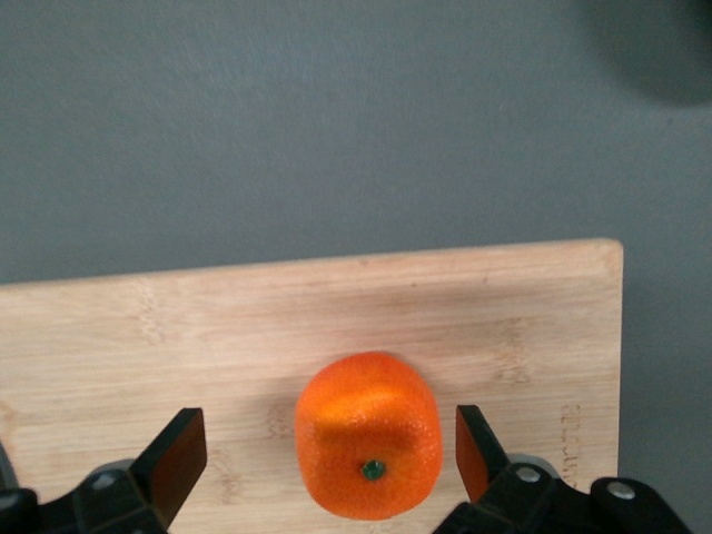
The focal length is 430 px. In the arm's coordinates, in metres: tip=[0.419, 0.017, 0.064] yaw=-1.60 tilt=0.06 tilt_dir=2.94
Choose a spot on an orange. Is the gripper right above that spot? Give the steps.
Orange: pixel (367, 423)
Spot straight below the gripper: (334, 420)
Error right in the picture ≈ 0.014 m
Error up in the picture ≈ -0.001 m
Picture right, in the arm's axes = (cos(yaw), sin(yaw)) = (cos(-1.60), sin(-1.60)) = (-0.029, -1.000)
Picture up, in the arm's axes = (-sin(yaw), cos(yaw)) = (1.000, -0.029)
Move = error right × picture right + error up × picture up = 0.014 × (-0.029, -1.000) + (-0.001) × (1.000, -0.029) = (-0.001, -0.014) m
New position = tip + move = (0.419, 0.017) + (-0.001, -0.014) = (0.418, 0.003) m
Length of the move = √((-0.001)² + (-0.014)²) = 0.014 m
Lined up (within 0.02 m)? 0.014 < 0.02, so yes
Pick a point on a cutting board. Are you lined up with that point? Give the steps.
Cutting board: pixel (507, 328)
Spot straight below the gripper: (334, 420)
Error right in the picture ≈ 0.085 m
Error up in the picture ≈ 0.024 m
Picture right, in the arm's axes = (cos(yaw), sin(yaw)) = (cos(-1.60), sin(-1.60)) = (-0.029, -1.000)
Picture up, in the arm's axes = (-sin(yaw), cos(yaw)) = (1.000, -0.029)
Move = error right × picture right + error up × picture up = 0.085 × (-0.029, -1.000) + 0.024 × (1.000, -0.029) = (0.022, -0.086) m
New position = tip + move = (0.419, 0.017) + (0.022, -0.086) = (0.441, -0.069) m
Length of the move = √(0.022² + (-0.086)²) = 0.089 m
Lined up (within 0.02 m)? 0.089 ≥ 0.02, so no
